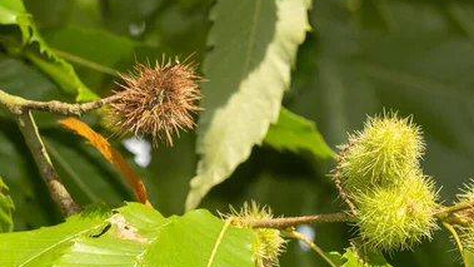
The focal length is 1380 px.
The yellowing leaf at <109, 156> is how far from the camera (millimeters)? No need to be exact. 592 mm
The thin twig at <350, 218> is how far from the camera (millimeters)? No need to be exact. 571 mm
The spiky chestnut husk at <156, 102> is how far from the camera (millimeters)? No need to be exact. 553 mm
